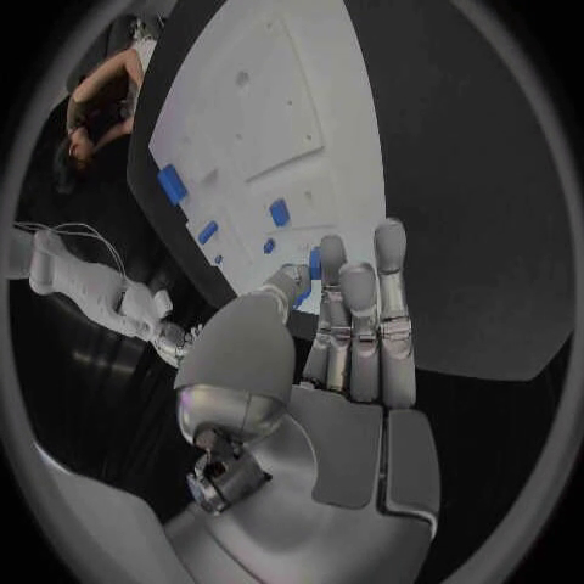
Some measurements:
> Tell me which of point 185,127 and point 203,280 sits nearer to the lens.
point 185,127
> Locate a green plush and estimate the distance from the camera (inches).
not found
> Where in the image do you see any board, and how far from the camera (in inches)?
304,110, 4 inches
